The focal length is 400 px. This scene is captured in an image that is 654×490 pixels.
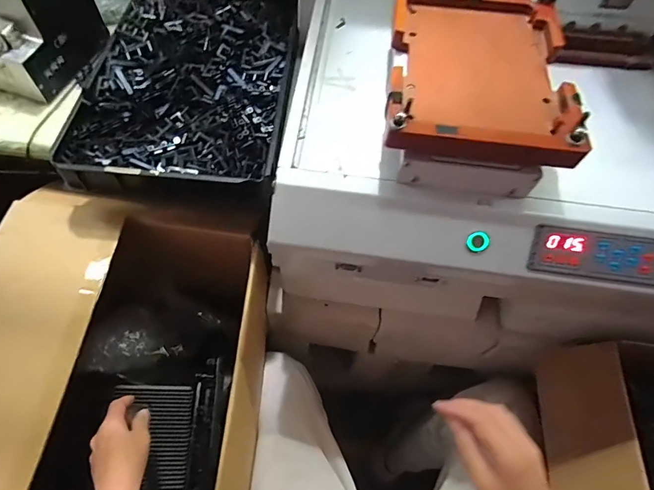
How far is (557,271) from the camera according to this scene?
389 mm

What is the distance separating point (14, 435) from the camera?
41.2cm

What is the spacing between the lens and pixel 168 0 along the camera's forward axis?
2.066 ft

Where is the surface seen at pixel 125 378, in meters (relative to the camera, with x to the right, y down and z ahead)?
(-0.393, 0.260, 0.722)

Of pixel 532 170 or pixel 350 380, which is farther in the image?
pixel 350 380

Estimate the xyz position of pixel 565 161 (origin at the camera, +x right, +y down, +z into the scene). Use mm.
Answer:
(190, -67, 346)

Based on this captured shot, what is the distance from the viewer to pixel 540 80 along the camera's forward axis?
15.68 inches

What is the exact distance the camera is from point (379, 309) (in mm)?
694

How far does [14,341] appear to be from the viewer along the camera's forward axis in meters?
0.444

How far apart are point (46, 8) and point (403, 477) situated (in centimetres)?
114.3

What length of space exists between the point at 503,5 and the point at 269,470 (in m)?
0.650

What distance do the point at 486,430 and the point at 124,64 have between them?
671 mm

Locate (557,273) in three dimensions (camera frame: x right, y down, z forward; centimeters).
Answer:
(21.0, 2.8, 39.0)

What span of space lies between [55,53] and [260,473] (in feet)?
2.342

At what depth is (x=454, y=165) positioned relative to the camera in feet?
1.212

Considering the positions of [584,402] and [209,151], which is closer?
[209,151]

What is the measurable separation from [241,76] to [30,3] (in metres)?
0.308

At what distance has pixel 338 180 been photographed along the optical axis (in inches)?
15.23

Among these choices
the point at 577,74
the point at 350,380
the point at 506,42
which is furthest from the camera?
the point at 350,380

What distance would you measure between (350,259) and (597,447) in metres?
0.568

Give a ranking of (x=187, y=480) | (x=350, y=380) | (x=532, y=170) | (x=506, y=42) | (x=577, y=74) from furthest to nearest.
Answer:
(x=350, y=380), (x=187, y=480), (x=577, y=74), (x=506, y=42), (x=532, y=170)

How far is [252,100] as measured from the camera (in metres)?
0.597
